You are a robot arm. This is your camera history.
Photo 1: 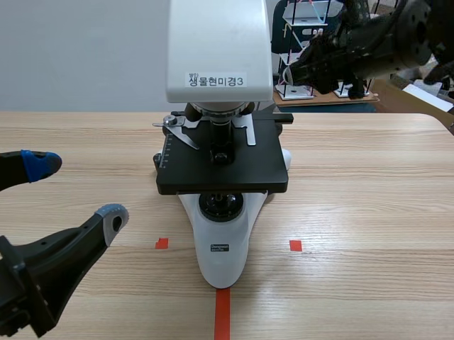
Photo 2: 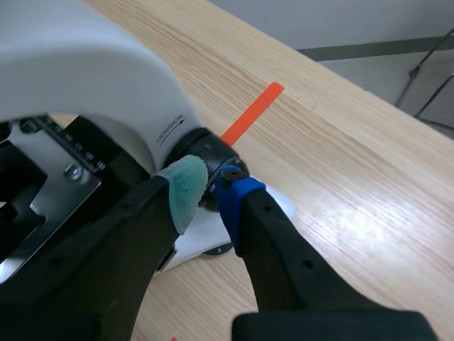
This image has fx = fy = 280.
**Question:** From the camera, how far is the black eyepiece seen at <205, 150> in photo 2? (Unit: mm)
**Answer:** The black eyepiece seen at <205, 150> in photo 2 lies at roughly 202 mm from the camera.

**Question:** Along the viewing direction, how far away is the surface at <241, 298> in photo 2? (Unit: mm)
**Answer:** From the lens, the surface at <241, 298> in photo 2 is about 304 mm away.

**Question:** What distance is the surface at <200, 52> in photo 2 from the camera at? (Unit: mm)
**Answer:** Seen from the camera, the surface at <200, 52> in photo 2 lies at a depth of 431 mm.

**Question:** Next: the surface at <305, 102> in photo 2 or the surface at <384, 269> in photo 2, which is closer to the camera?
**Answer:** Of the surface at <384, 269> in photo 2 and the surface at <305, 102> in photo 2, the one nearer the lens is the surface at <384, 269> in photo 2.

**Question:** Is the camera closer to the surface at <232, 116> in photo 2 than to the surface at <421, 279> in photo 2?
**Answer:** No.

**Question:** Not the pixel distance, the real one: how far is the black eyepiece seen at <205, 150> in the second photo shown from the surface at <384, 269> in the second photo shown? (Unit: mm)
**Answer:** A straight line from the black eyepiece seen at <205, 150> in the second photo shown to the surface at <384, 269> in the second photo shown would be 249 mm long.

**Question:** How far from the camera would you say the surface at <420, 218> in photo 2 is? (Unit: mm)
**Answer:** Relative to the camera, the surface at <420, 218> in photo 2 sits at a depth of 322 mm.

